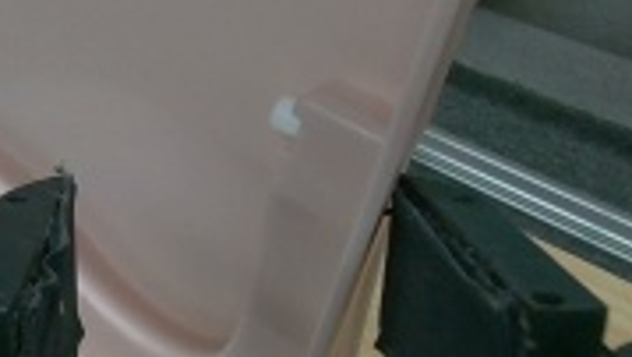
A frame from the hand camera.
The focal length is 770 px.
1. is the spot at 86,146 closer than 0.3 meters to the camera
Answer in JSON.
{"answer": true}
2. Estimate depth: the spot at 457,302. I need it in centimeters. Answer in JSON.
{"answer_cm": 8.6}
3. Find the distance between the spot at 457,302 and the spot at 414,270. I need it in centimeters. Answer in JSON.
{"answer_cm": 1.0}
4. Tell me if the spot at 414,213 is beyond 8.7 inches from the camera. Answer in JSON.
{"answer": false}
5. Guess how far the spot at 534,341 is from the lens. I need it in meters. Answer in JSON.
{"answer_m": 0.075}
